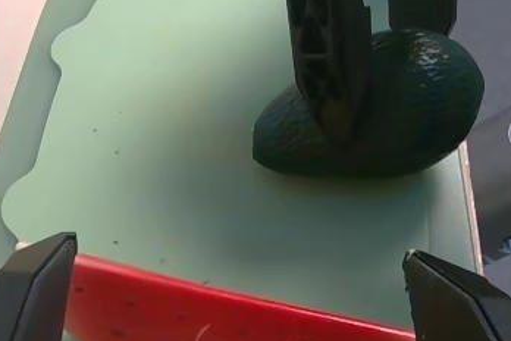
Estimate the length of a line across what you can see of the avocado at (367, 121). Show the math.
True size ≈ 8.9 cm
Edges: (285, 173), (471, 57)
Apparent size = √((471 - 285)² + (173 - 57)²) = 219 px
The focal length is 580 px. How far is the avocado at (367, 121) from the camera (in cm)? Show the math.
Depth = focal length × true size / apparent size = 580 × 8.9 / 219 = 23.6 cm
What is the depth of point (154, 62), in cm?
30.4
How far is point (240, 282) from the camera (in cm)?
24.1
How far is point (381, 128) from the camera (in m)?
0.24
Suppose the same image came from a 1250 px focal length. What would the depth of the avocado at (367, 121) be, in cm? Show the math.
Depth = focal length × true size / apparent size = 1250 × 8.9 / 219 = 50.8 cm
